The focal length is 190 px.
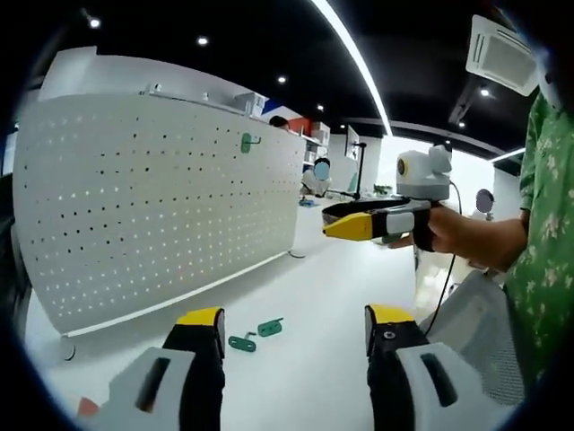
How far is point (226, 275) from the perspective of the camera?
0.416m

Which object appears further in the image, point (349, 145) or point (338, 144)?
point (338, 144)

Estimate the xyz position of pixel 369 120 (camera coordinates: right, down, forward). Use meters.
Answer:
(2.130, -2.743, 4.425)

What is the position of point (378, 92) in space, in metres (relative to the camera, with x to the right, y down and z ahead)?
(1.481, -2.180, 2.442)

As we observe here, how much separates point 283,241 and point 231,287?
0.242 meters

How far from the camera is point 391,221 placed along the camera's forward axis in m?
0.179

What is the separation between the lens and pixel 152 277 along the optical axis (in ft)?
0.841

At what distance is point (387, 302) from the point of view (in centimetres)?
39.1

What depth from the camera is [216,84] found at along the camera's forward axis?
2.346 metres

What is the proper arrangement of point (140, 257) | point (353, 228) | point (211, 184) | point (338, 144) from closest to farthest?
point (353, 228) → point (140, 257) → point (211, 184) → point (338, 144)

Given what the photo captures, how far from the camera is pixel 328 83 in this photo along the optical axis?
3.014 metres

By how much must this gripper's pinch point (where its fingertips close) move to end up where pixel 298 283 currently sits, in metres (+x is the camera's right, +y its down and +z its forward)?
(0.018, 0.106, 0.330)

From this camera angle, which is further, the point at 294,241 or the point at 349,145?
the point at 349,145

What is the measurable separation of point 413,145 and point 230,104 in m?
5.029

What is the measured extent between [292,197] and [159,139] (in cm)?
41.2

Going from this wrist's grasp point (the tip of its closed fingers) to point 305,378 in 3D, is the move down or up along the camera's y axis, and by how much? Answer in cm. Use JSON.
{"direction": "down", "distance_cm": 17.4}

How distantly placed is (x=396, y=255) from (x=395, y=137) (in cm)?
554.2

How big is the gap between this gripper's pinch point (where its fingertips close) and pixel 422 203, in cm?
18.1

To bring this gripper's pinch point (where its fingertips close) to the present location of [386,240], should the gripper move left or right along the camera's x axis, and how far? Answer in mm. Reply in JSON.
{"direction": "right", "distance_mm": 121}

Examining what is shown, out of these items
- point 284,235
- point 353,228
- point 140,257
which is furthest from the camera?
point 284,235

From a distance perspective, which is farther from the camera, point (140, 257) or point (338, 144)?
point (338, 144)

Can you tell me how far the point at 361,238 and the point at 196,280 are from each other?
0.332 m

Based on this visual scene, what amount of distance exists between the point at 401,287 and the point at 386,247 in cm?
34.9

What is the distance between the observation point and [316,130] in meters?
4.724

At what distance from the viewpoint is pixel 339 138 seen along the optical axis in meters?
5.528

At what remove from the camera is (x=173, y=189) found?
0.875 feet

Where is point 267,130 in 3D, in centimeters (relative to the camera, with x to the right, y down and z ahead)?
(-5.8, -21.1, 41.2)
